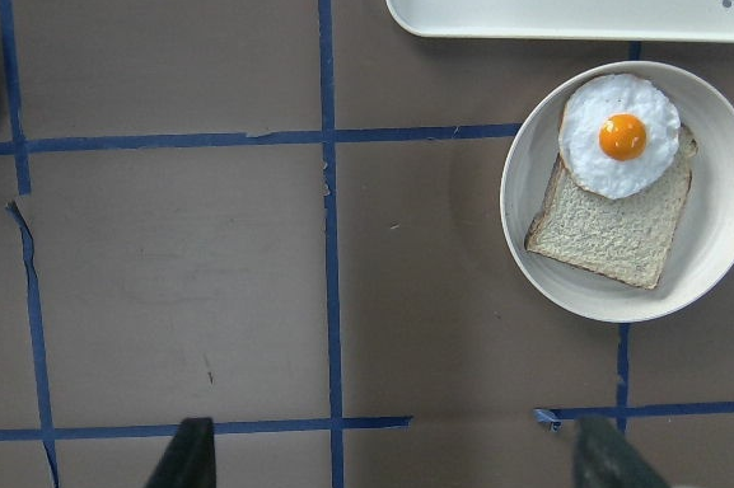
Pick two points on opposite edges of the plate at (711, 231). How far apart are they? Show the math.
Real size ~ 19.8 cm
Edge pixels: (623, 62), (623, 320)
Size in the image = 320 - 62 = 258 px
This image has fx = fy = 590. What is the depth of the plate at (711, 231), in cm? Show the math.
Distance from the camera = focal length * real size / size in the image = 590 * 19.8 / 258 = 45.3 cm
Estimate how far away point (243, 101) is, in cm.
46.0
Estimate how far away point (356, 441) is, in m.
0.50
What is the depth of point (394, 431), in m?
0.50
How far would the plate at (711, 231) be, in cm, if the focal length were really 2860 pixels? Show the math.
Distance from the camera = focal length * real size / size in the image = 2860 * 19.8 / 258 = 219.5 cm
